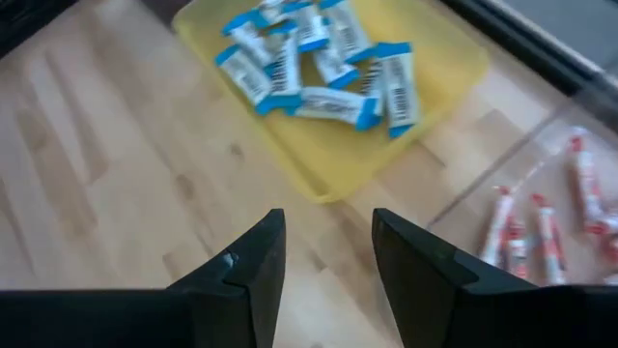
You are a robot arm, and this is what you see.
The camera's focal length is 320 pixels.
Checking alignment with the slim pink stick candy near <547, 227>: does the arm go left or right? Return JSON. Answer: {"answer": "right"}
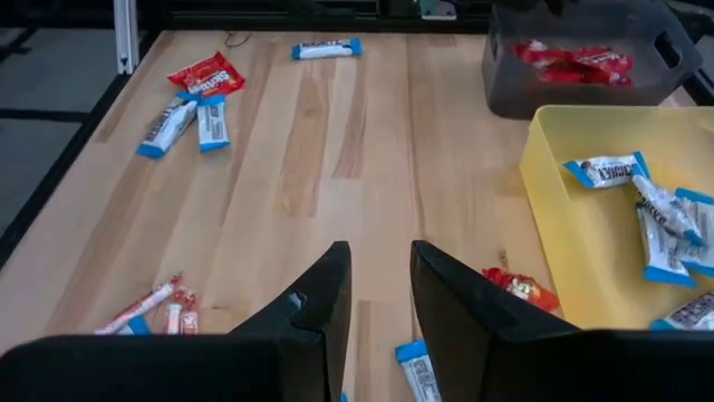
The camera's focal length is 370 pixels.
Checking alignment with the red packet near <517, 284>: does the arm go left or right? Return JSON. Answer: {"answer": "right"}
